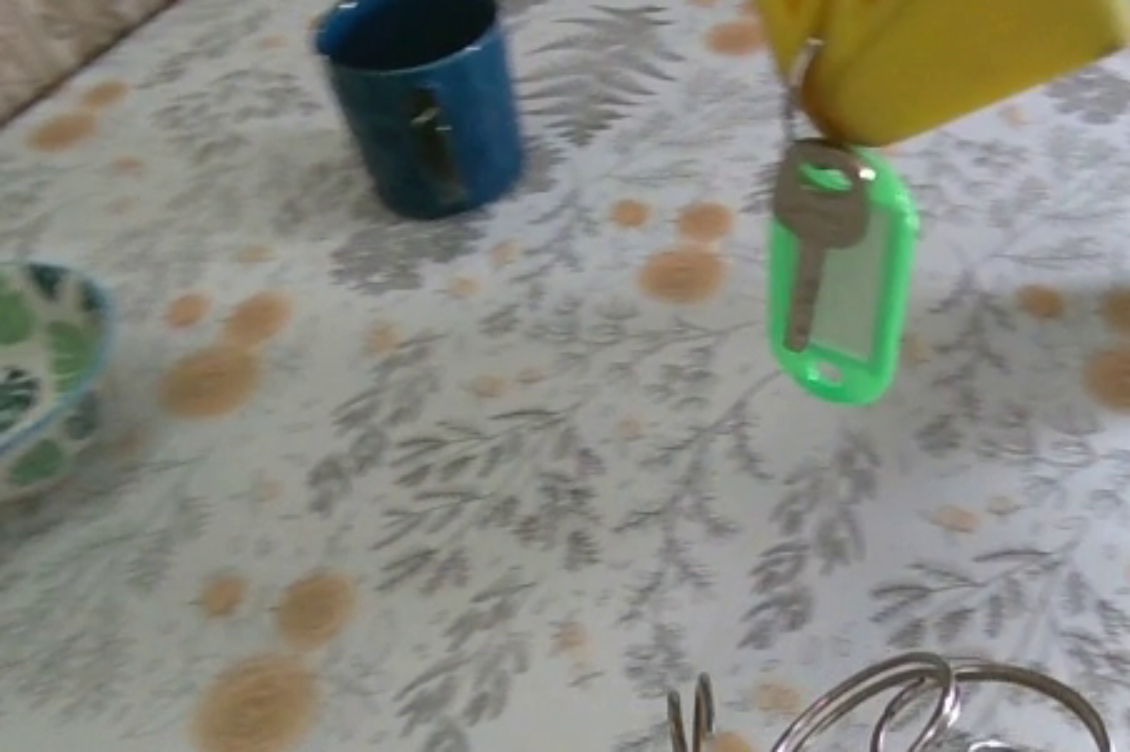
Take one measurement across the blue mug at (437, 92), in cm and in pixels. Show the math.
Physical size: about 7.9 cm
Endpoints: (348, 122), (507, 69)
Apparent size = sqrt((507 - 348)^2 + (122 - 69)^2) = 168 px
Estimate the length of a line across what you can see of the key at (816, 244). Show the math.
Physical size: about 2.9 cm
Endpoints: (806, 345), (827, 143)
Apparent size = sqrt((827 - 806)^2 + (345 - 143)^2) = 203 px
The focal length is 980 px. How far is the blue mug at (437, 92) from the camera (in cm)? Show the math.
Distance from the camera = focal length * physical size / apparent size = 980 * 7.9 / 168 = 46.1 cm
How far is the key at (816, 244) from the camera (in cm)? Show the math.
Distance from the camera = focal length * physical size / apparent size = 980 * 2.9 / 203 = 14.0 cm
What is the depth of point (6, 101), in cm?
59.9
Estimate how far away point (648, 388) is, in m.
0.416
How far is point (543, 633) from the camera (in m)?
0.346
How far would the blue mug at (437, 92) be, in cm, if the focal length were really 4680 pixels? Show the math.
Distance from the camera = focal length * physical size / apparent size = 4680 * 7.9 / 168 = 220.1 cm
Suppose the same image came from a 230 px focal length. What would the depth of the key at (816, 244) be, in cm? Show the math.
Distance from the camera = focal length * physical size / apparent size = 230 * 2.9 / 203 = 3.3 cm
